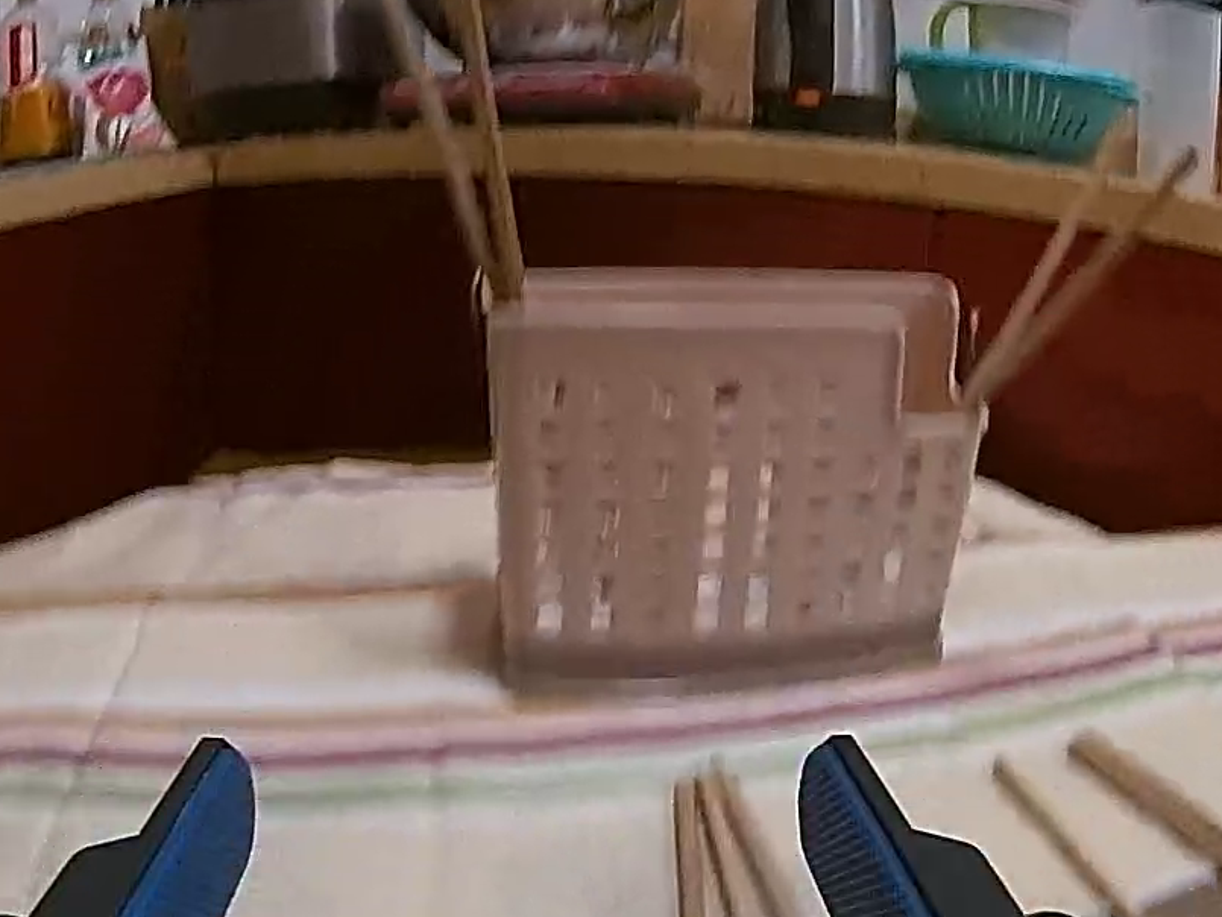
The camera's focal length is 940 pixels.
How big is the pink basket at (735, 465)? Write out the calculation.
True span ~ 15.1 cm
Edges: (736, 272), (736, 671)
Span in pixels = 671 - 272 = 399 px
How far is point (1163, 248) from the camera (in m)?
0.579
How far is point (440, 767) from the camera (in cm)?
31.2
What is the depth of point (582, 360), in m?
0.292
